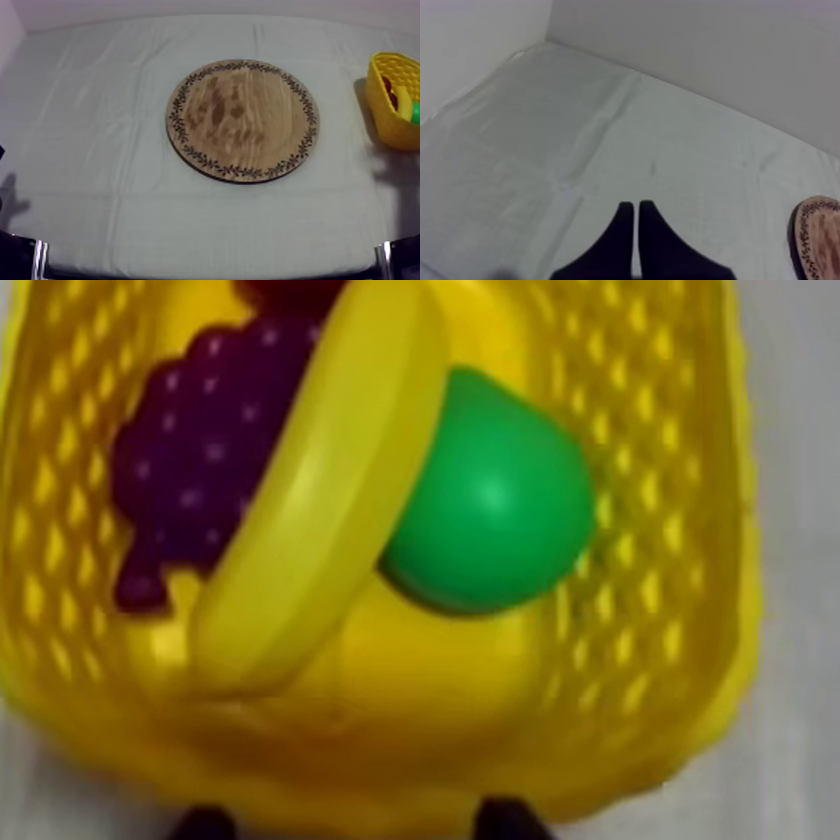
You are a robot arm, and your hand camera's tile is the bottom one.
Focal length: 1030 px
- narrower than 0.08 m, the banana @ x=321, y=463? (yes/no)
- yes
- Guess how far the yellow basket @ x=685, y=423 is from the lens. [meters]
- around 0.273 m
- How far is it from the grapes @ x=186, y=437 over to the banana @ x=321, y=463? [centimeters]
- around 4.6 cm
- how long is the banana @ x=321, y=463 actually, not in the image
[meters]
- around 0.124 m
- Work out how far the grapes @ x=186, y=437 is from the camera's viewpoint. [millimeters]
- around 276 mm
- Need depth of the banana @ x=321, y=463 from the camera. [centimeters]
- around 25.4 cm
